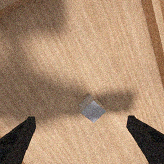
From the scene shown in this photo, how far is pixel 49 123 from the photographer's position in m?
0.141

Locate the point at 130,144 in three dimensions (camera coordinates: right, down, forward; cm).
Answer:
(6.4, 8.3, 16.6)

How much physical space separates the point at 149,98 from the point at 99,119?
6.3 cm

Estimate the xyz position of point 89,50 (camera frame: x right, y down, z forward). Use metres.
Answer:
(0.007, -0.032, 0.121)

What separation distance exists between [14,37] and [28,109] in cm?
7.7

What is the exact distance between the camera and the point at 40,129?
0.142 metres

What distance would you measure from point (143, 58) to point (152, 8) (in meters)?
0.045

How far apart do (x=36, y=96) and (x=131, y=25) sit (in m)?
0.120

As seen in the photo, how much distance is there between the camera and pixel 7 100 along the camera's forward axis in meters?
0.126

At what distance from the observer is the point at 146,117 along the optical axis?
155 millimetres

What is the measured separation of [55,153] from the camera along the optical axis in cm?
15.6

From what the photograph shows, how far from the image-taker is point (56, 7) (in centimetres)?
10.6

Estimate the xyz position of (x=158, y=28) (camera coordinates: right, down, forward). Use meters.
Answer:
(0.067, -0.047, 0.111)

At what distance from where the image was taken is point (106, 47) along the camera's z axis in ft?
0.403

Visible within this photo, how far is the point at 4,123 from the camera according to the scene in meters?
0.134

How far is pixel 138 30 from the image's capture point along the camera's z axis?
12.2 centimetres

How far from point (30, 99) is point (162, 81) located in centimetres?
14.9
